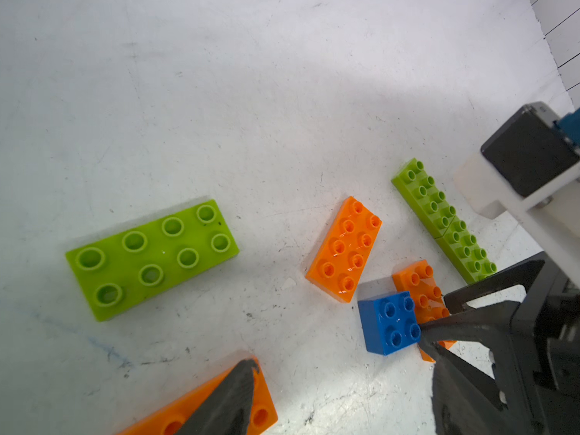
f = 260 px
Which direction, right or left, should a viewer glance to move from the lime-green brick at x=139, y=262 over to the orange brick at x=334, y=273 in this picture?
right
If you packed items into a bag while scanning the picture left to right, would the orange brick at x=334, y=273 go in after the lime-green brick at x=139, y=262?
yes
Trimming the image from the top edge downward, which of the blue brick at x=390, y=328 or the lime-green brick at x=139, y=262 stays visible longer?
the blue brick
